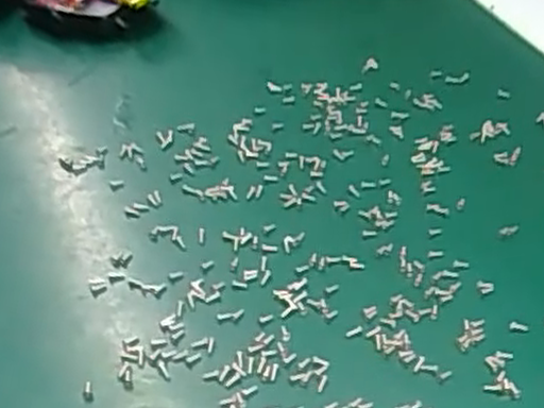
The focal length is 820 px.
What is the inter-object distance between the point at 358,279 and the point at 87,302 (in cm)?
7.4

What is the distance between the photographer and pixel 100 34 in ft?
1.071

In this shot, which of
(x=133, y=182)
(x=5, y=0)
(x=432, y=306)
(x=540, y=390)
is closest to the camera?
(x=540, y=390)

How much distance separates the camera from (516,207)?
24.2 centimetres

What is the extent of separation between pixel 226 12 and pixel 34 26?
0.247ft

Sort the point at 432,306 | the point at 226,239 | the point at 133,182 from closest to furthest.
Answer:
the point at 432,306, the point at 226,239, the point at 133,182

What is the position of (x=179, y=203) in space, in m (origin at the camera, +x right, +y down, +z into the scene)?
(-0.028, 0.000, 0.253)

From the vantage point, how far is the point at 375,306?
0.214 metres

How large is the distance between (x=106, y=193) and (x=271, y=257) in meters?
0.062

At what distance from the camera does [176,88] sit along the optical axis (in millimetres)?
306

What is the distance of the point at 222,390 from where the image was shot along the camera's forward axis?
199 millimetres

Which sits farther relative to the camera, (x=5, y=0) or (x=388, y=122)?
(x=5, y=0)

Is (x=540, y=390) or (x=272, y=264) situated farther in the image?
(x=272, y=264)

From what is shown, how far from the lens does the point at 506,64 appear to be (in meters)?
0.296

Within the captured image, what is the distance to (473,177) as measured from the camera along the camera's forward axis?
0.839ft

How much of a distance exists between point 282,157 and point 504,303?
3.37 inches

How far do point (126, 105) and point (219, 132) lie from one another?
3.8 cm

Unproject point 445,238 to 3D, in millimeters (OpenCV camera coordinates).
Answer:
(50, 10, 233)

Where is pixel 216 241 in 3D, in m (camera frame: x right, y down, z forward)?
(-0.016, 0.011, 0.237)

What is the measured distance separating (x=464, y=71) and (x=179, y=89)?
105mm

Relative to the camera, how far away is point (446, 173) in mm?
256

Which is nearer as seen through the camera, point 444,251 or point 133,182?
point 444,251

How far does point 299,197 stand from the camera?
0.815 ft
